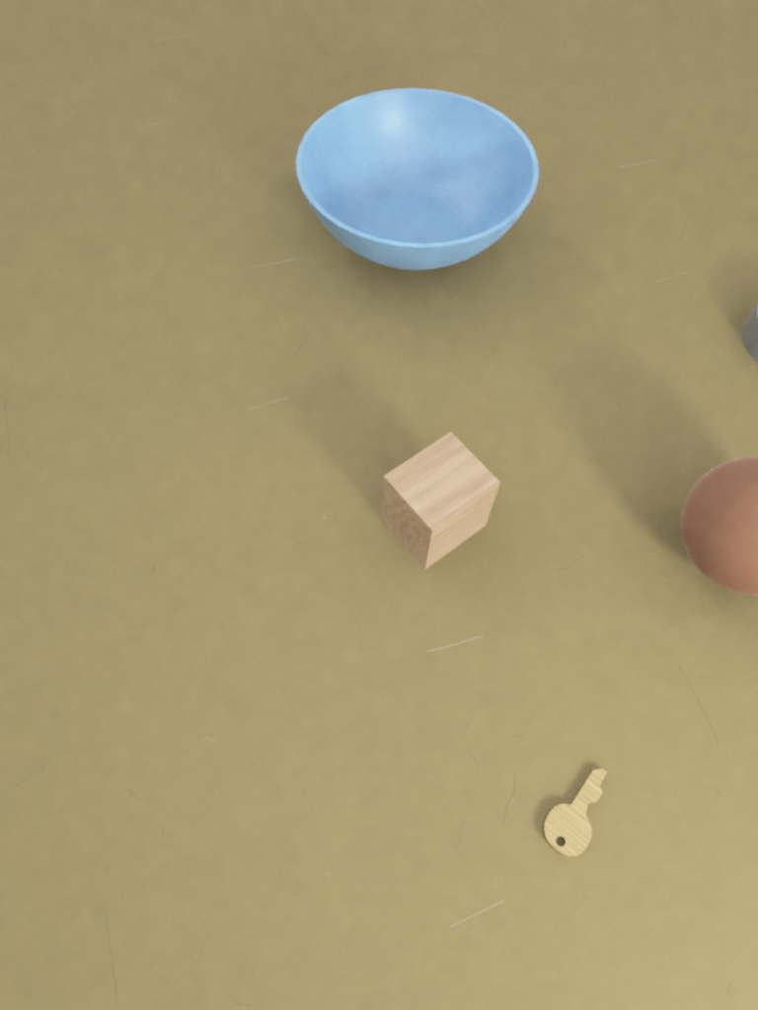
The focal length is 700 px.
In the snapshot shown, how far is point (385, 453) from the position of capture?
387mm

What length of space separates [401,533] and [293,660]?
0.082 metres

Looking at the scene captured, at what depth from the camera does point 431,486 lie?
32.5 cm

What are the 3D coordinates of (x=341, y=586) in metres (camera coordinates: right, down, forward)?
(-0.019, 0.041, 0.350)

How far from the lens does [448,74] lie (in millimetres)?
554

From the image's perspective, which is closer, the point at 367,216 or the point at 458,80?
the point at 367,216

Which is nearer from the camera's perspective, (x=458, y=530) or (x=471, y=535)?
(x=458, y=530)

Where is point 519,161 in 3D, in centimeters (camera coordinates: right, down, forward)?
(9.0, -21.9, 44.3)

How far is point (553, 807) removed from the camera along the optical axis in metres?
0.303

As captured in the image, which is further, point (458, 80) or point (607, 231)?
point (458, 80)

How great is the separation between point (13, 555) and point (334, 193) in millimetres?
299

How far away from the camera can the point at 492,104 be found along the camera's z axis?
53.7cm

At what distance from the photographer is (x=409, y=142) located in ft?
1.568

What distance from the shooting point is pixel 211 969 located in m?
0.274

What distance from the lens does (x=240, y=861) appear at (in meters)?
0.292

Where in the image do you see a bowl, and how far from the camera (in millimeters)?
[416,176], 484 millimeters

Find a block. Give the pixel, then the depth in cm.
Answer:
(437, 499), 32.1 cm

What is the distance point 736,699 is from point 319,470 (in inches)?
9.27

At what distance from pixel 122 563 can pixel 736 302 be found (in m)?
0.403
